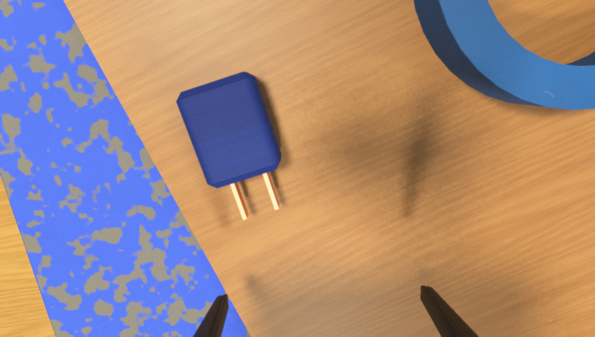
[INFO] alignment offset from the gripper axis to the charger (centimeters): 3.2 left, 5.7 up
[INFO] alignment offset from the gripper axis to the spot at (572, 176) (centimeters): 10.3 right, 3.6 up
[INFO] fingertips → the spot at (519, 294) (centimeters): 9.4
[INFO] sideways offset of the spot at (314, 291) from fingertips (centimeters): 0.2 left
